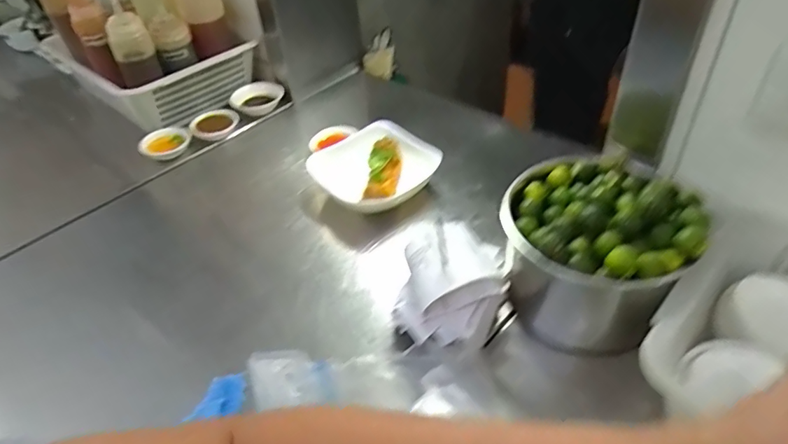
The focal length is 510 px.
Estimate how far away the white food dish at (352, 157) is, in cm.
71.2
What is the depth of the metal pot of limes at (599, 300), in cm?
50.4
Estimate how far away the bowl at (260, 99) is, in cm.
91.7
